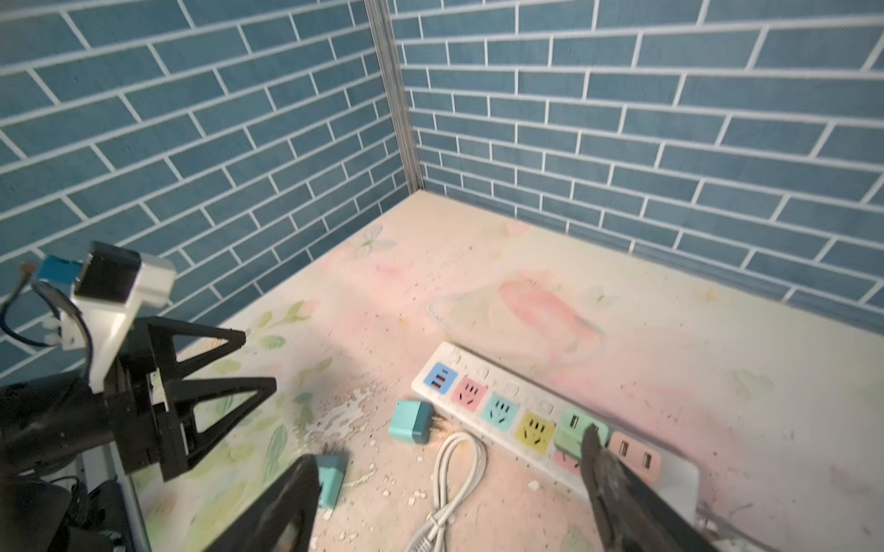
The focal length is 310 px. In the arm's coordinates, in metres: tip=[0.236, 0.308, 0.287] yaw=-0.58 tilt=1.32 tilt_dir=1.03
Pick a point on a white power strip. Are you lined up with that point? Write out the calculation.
White power strip: at (514, 415)
Where the gripper would land if it went straight down: below the picture
Error right in the picture ≈ 0.039 m
Error up in the picture ≈ 0.144 m
Picture right, in the arm's axes = (cos(yaw), sin(yaw)) = (cos(-0.58), sin(-0.58)) = (0.836, -0.548)
Picture up, in the arm's axes = (-sin(yaw), cos(yaw)) = (0.548, 0.836)
Move = error right × picture right + error up × picture up = 0.039 × (0.836, -0.548) + 0.144 × (0.548, 0.836) = (0.112, 0.099) m
Goal = tip + move = (0.236, 0.308) + (0.112, 0.099) = (0.348, 0.407) m
Length of the move = √(0.112² + 0.099²) = 0.149 m
Lined up (within 0.02 m)? 0.149 ≥ 0.02, so no
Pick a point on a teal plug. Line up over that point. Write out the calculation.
Teal plug: at (410, 424)
Where the gripper would land if it went straight down: below the picture
Error right in the picture ≈ -0.085 m
Error up in the picture ≈ 0.141 m
Picture right, in the arm's axes = (cos(yaw), sin(yaw)) = (cos(-0.58), sin(-0.58)) = (0.836, -0.548)
Picture up, in the arm's axes = (-sin(yaw), cos(yaw)) = (0.548, 0.836)
Move = error right × picture right + error up × picture up = -0.085 × (0.836, -0.548) + 0.141 × (0.548, 0.836) = (0.006, 0.164) m
Goal = tip + move = (0.236, 0.308) + (0.006, 0.164) = (0.242, 0.472) m
Length of the move = √(0.006² + 0.164²) = 0.164 m
Lined up before the move (within 0.02 m)? 0.164 ≥ 0.02, so no
